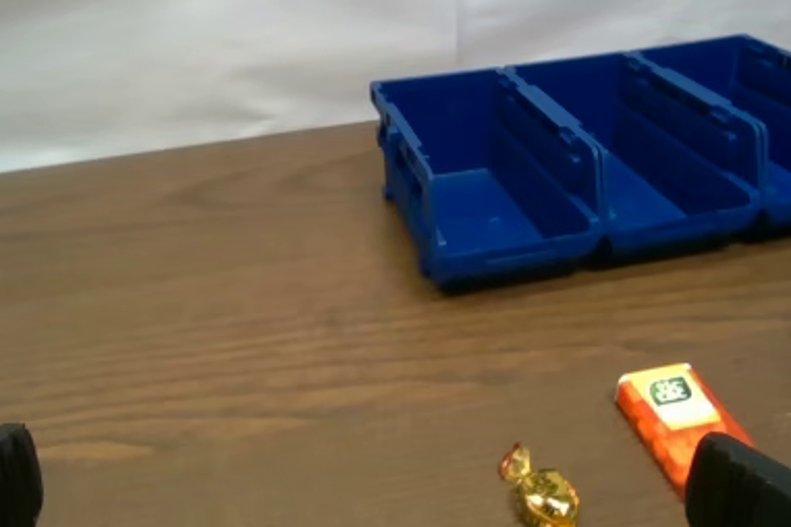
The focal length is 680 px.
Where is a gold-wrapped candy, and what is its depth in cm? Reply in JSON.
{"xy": [544, 492], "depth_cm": 27.1}
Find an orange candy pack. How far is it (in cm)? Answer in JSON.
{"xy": [675, 411], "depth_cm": 29.4}
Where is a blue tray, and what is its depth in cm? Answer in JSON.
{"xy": [638, 152], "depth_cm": 49.1}
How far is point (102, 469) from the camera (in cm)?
31.0
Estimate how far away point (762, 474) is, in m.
0.08
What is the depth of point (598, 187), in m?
0.37
